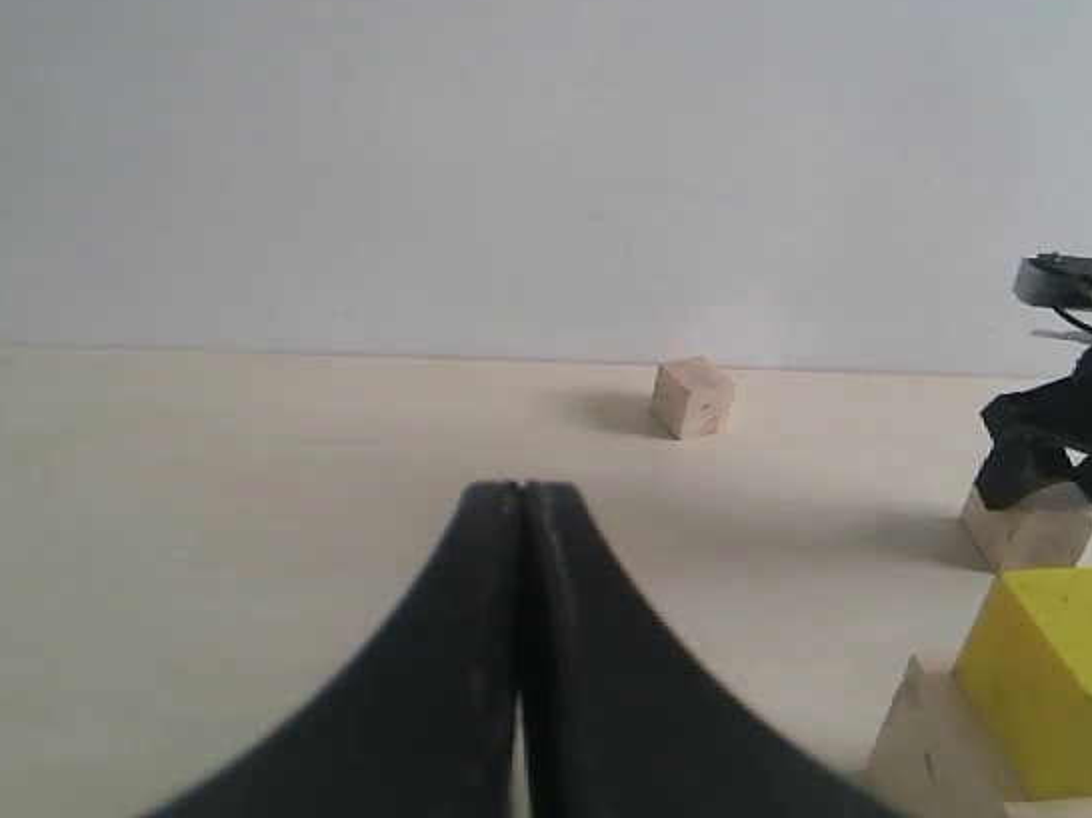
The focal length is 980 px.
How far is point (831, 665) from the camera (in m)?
0.521
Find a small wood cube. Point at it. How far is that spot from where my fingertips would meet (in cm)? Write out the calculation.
Where the fingertips would meet: at (533, 556), depth: about 12.0 cm
Small wood cube: at (691, 389), depth: about 66.7 cm
Ahead = object depth - fingertip depth = 66.7 - 12.0 = 54.7 cm
Right of the fingertips: about 11.4 cm
Down from the fingertips: about 3.3 cm
Straight-line distance = sqrt(ahead^2 + right^2 + down^2) = sqrt(54.7^2 + 11.4^2 + 3.3^2) = 56.0 cm
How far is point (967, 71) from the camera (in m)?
0.670
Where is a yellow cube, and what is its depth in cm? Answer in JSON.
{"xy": [1059, 669], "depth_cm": 35.5}
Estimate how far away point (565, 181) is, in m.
0.683
